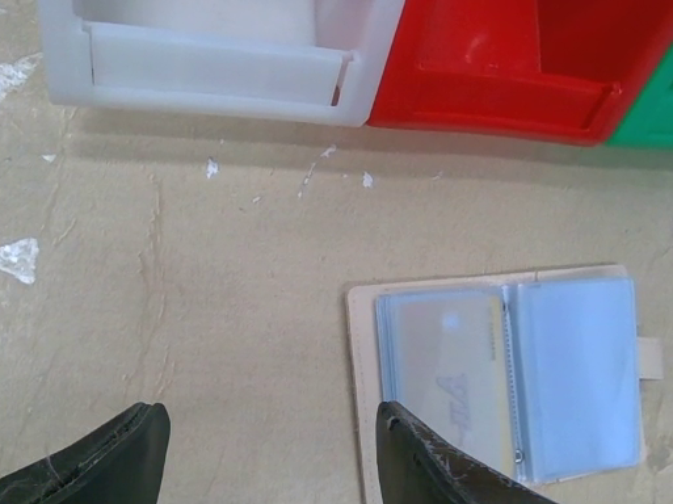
Please check if the fingers are aligned to the white bin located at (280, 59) within 0.6 inches.
(1) No
(2) Yes
Answer: (1)
3 inches forward along the gripper axis — would that still leave it short of the white bin?
(1) Yes
(2) No
Answer: (1)
